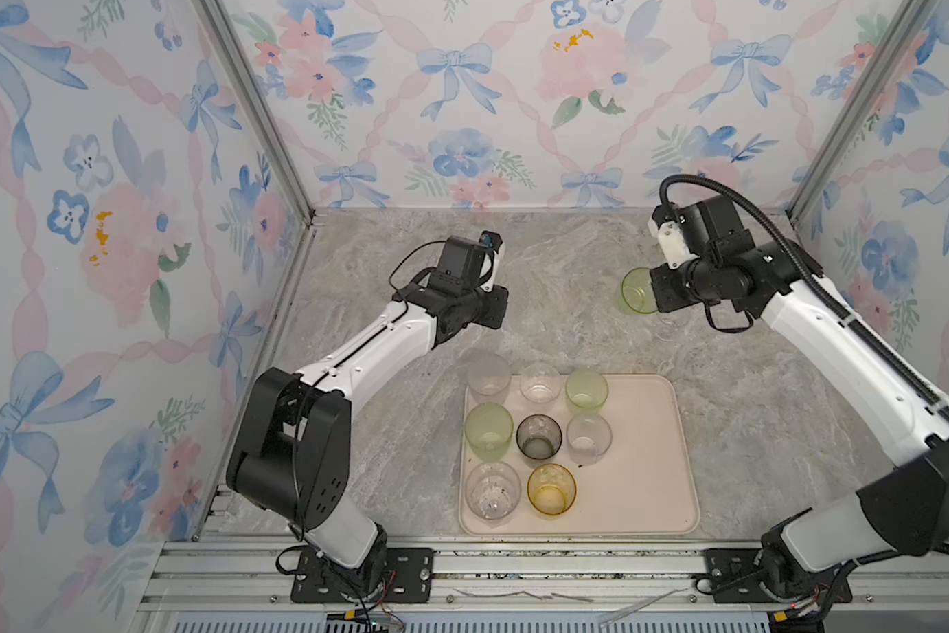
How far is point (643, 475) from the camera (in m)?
0.853
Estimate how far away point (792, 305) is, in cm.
51.2
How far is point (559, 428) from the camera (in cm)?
82.1
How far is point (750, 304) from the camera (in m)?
0.557
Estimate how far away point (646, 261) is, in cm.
115.9
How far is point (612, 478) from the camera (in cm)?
84.4
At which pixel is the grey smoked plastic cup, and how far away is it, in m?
(539, 436), 0.878 m
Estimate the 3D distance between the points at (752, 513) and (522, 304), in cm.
55.0
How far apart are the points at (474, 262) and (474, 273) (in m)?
0.017
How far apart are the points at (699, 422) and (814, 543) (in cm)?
31.3
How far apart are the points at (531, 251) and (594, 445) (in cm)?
46.1
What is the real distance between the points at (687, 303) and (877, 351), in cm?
26.6
